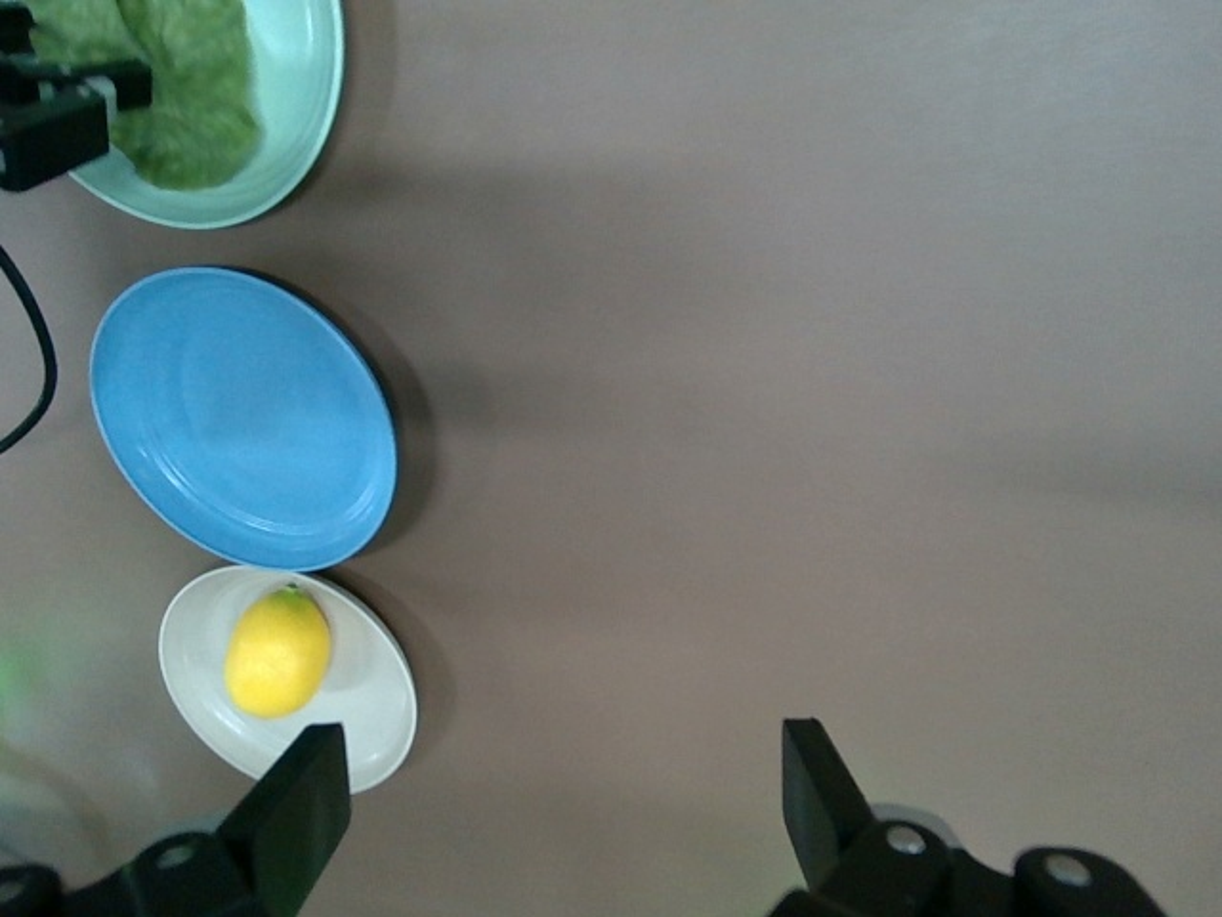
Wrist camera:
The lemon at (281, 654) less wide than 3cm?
No
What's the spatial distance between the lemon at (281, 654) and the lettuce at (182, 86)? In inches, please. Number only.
13.2
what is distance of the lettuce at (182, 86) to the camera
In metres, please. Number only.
0.373
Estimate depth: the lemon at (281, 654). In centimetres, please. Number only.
48.2
